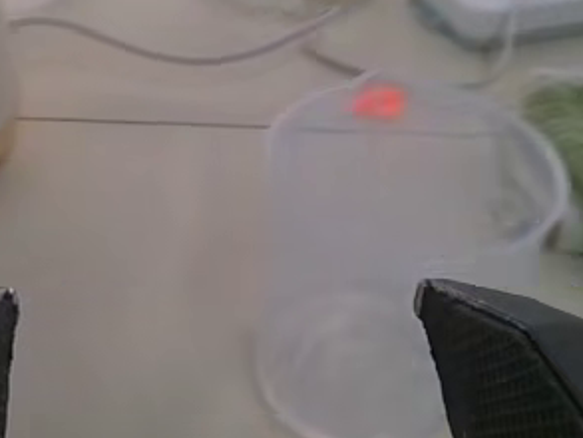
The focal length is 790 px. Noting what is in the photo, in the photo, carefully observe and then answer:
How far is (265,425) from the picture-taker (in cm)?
31.4

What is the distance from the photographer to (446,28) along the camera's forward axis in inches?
21.58

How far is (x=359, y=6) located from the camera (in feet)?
1.85

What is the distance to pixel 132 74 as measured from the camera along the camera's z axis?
1.578ft

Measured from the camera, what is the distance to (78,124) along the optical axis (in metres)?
0.44

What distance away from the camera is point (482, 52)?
536 mm

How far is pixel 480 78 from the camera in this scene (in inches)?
20.31

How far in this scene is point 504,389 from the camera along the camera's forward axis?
83 mm

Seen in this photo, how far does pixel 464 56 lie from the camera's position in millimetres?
531
